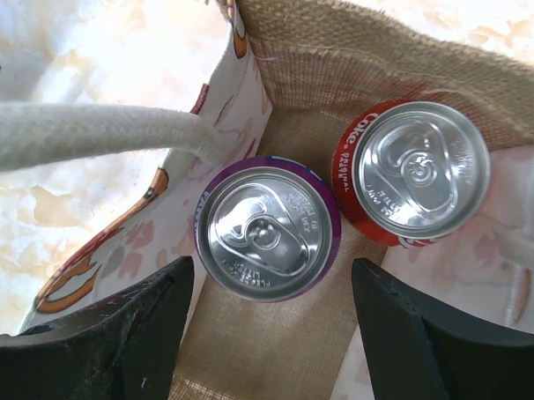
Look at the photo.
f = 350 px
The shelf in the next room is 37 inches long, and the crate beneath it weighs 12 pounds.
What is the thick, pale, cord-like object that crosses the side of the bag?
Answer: It looks like a rope handle of the bag.
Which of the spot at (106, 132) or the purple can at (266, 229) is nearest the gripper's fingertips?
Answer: The purple can.
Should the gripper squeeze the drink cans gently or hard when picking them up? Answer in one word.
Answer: Gently
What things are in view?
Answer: Two drink cans, a bag with a rope handle, a marbled surface and two dark gripper fingers are in view.
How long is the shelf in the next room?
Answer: 37 inches
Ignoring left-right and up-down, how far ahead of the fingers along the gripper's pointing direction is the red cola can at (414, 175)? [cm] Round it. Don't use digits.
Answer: Two centimetres.
